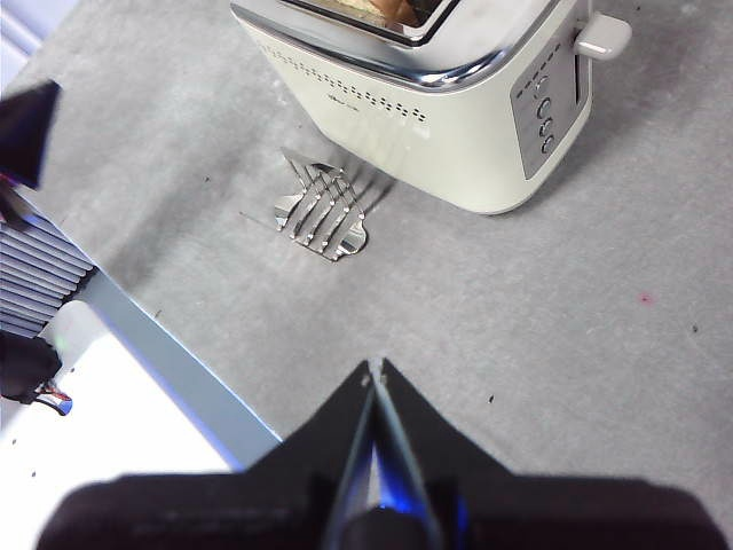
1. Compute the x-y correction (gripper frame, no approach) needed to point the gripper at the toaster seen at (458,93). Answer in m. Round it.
right 0.05, up 0.06
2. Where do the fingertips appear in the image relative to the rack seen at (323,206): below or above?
below
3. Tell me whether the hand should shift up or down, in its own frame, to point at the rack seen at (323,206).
down
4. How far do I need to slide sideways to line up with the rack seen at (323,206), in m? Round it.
left 0.05
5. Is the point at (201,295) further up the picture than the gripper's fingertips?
yes
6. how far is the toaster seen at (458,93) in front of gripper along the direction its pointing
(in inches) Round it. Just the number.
8
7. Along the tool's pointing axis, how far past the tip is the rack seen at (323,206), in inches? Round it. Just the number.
15
